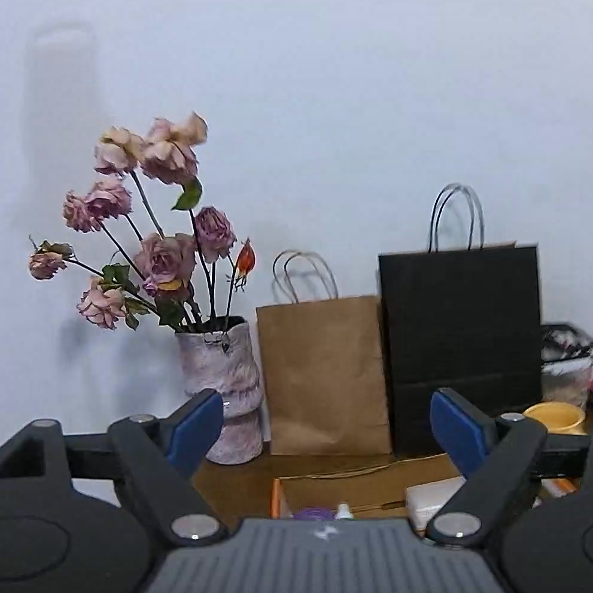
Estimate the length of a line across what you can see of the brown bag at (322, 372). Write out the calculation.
Actual size ≈ 34.6 cm
Edges: (313, 253), (329, 454)
Size in the image = √((329 − 313)² + (454 − 253)²) = 202 px
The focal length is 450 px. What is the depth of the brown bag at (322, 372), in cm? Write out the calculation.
Distance = focal length × actual size / size in the image = 450 × 34.6 / 202 = 77.1 cm
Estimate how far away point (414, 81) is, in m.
0.723
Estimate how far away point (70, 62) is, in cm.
73.8
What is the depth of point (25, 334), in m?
0.818
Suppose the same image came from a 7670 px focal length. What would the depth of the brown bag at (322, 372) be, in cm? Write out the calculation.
Distance = focal length × actual size / size in the image = 7670 × 34.6 / 202 = 1313.8 cm
